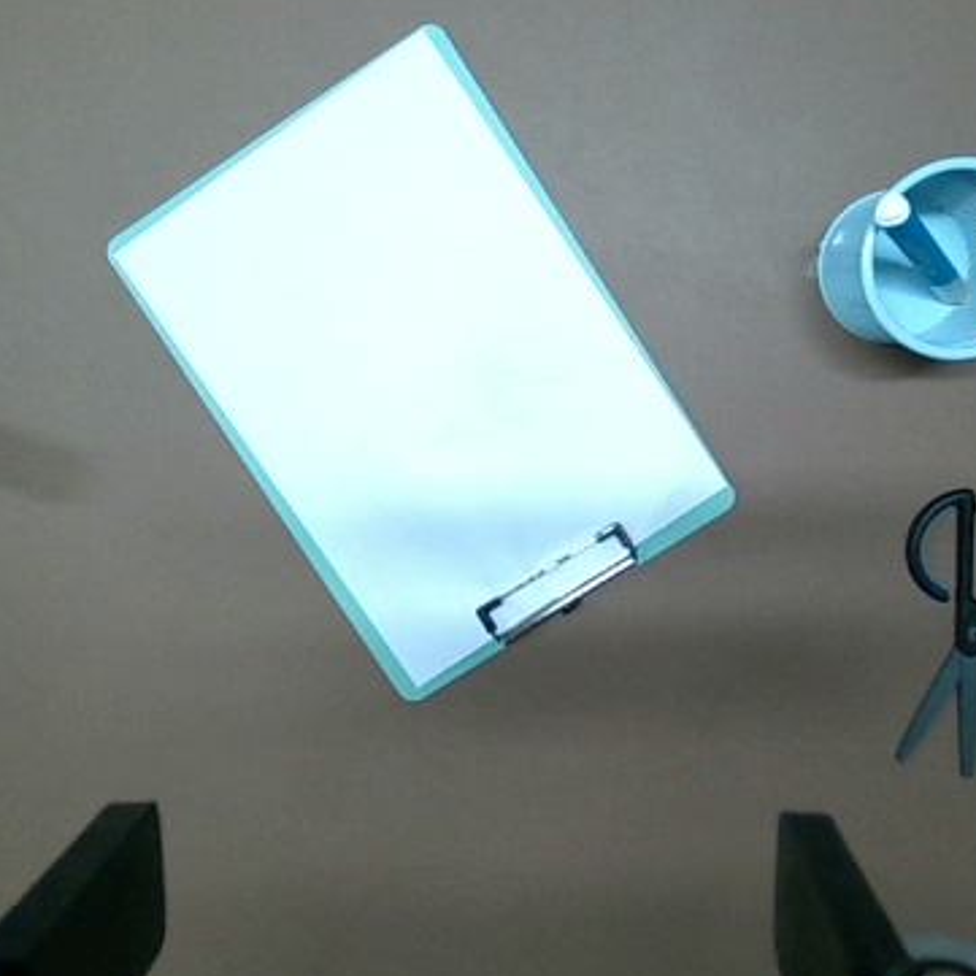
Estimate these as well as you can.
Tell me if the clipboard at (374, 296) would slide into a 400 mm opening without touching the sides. yes
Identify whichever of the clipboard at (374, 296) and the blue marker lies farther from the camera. The farther one is the clipboard.
